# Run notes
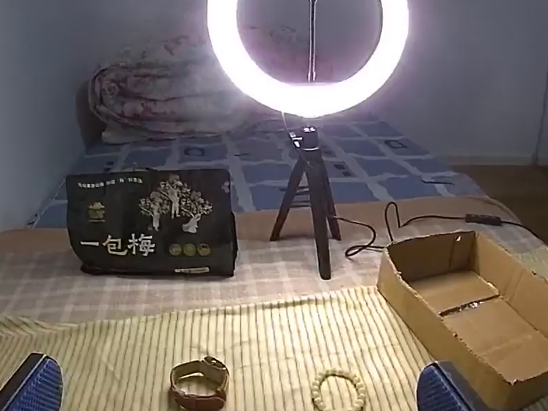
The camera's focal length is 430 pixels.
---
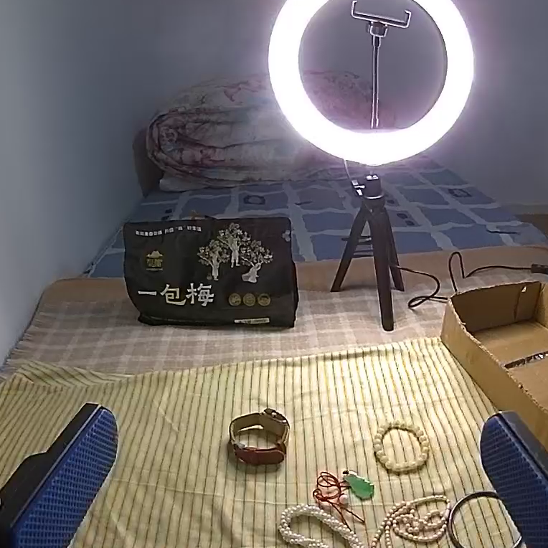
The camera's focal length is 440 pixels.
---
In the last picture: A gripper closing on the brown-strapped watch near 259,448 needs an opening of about 59mm.
